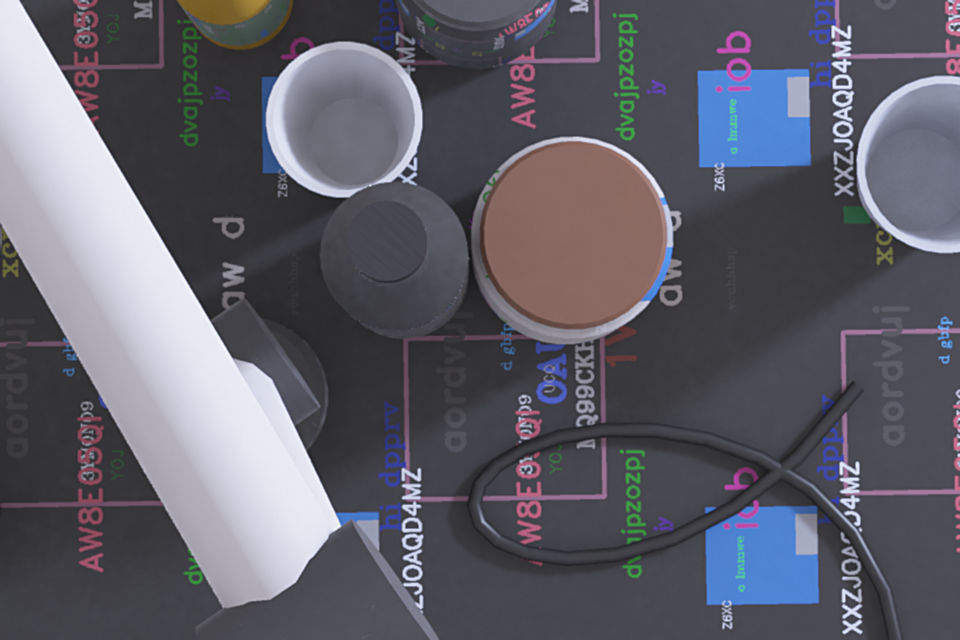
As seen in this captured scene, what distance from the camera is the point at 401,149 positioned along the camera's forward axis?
4.172 ft

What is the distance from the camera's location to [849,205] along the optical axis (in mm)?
1310

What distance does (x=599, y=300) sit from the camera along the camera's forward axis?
3.905 ft

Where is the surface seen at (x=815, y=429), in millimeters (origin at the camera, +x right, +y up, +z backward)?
(151, -49, -1300)

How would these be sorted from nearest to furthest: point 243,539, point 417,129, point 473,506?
point 243,539 < point 417,129 < point 473,506

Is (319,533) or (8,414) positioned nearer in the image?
(319,533)

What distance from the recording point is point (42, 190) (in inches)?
35.84

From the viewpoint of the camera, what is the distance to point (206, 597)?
4.277 ft

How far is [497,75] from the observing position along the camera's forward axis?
1312 mm

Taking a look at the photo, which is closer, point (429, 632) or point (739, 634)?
point (429, 632)

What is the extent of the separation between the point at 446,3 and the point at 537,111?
13.4cm

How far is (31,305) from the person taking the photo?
4.292 feet

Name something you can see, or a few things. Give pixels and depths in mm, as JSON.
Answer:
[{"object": "jar", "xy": [570, 240], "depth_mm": 1191}]

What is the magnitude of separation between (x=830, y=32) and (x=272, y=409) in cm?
37.4

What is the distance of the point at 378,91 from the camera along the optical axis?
1279mm

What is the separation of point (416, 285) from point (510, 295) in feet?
0.220

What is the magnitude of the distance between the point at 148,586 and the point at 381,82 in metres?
0.252

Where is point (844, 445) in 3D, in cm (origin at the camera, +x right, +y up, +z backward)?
(16.5, -5.7, -130.6)
